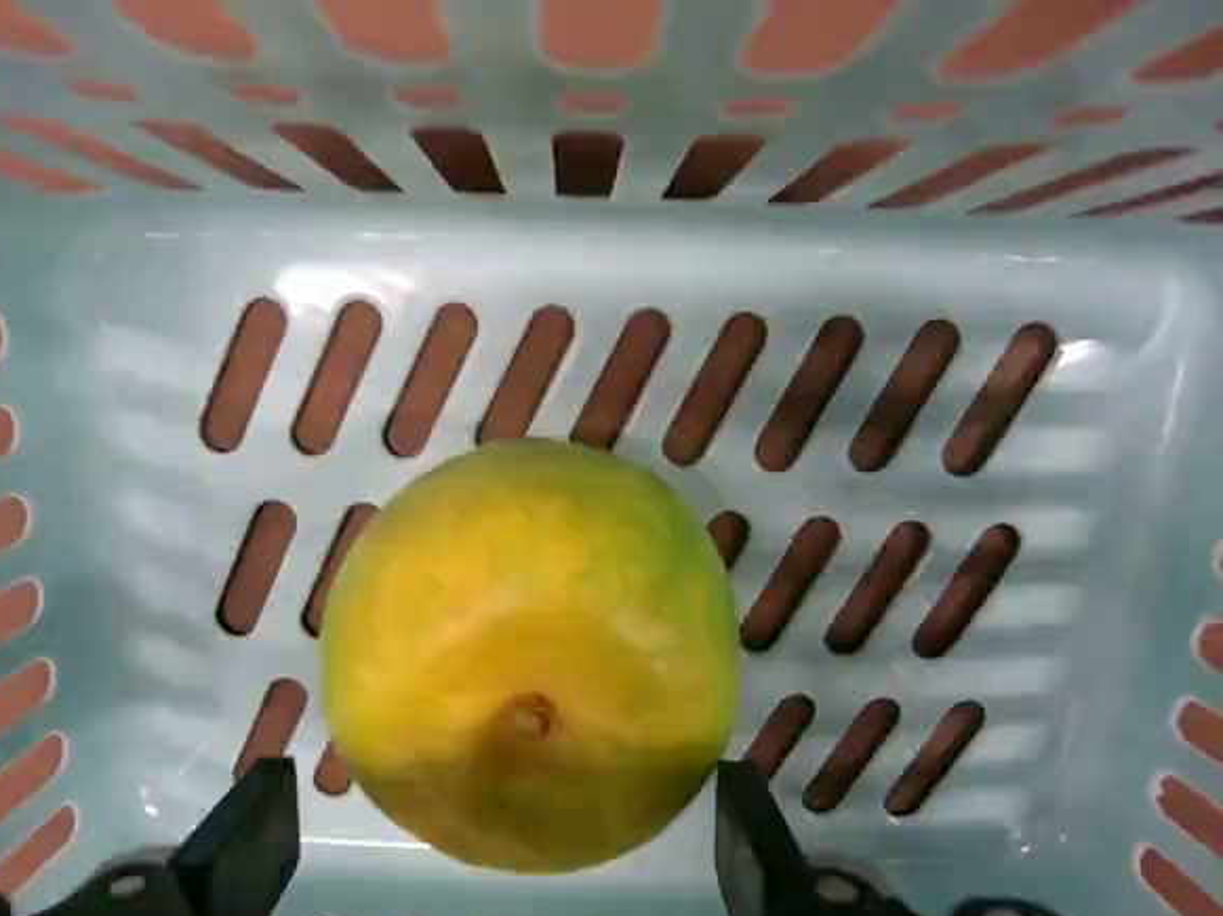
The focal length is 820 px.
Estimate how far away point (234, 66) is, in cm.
8.9
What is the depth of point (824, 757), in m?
0.213
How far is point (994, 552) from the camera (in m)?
0.197
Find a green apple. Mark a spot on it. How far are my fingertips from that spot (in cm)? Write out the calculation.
Where the fingertips would meet: at (509, 782), depth: about 15.6 cm
Green apple: at (529, 653), depth: about 12.8 cm
Forward = object depth - fingertip depth = 12.8 - 15.6 = -2.8 cm
Right of the fingertips: about 0.5 cm
Down from the fingertips: about -2.9 cm
Total distance = sqrt(forward^2 + right^2 + down^2) = sqrt((-2.8)^2 + 0.5^2 + (-2.9)^2) = 4.1 cm
